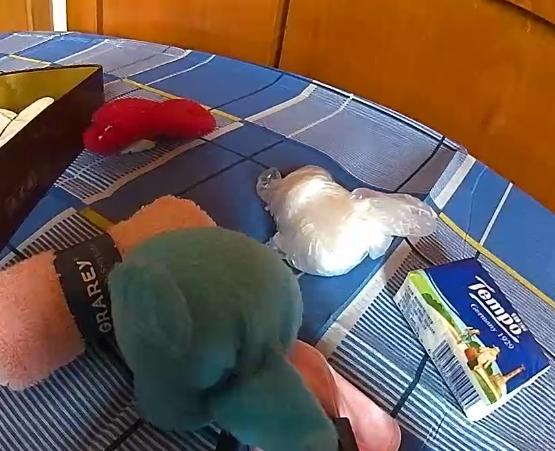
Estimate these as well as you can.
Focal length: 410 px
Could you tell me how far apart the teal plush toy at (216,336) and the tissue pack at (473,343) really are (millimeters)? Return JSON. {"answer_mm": 118}
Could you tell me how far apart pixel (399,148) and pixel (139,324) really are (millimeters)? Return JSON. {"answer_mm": 288}
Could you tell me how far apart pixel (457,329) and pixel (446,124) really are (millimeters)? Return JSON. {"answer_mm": 278}
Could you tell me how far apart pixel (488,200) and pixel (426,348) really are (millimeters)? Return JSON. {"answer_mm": 167}
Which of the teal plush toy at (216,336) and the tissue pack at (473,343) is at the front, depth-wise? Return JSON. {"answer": "teal plush toy"}
